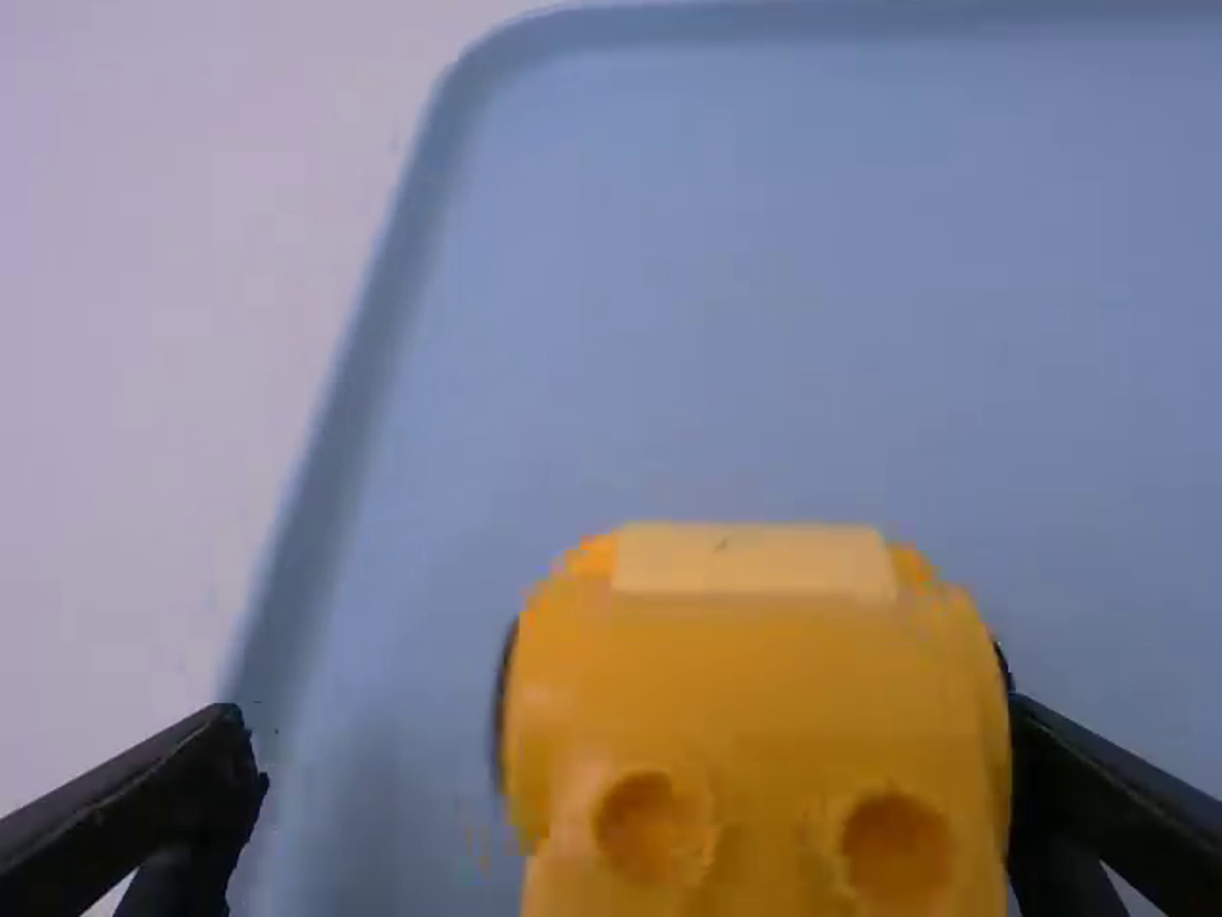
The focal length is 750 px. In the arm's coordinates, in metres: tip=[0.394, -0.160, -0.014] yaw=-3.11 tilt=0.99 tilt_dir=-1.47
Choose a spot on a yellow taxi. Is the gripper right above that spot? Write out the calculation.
Yellow taxi: pixel (753, 705)
Going straight down, the gripper lands at: (618, 742)
Gap right in the image: about 0.016 m
Gap up in the image: about -0.002 m
Image right, in the arm's axes = (cos(yaw), sin(yaw)) = (cos(-3.11), sin(-3.11)) = (-1.000, -0.032)
Image up, in the arm's axes = (-sin(yaw), cos(yaw)) = (0.032, -1.000)
Move = gap right * image right + gap up * image up = 0.016 * (-1.000, -0.032) + (-0.002) * (0.032, -1.000) = (-0.016, 0.001) m
New position = tip + move = (0.394, -0.160) + (-0.016, 0.001) = (0.378, -0.159) m
Distance to move = sqrt((-0.016)^2 + 0.001^2) = 0.016 m
Lined up (within 0.02 m)? 0.016 < 0.02, so yes
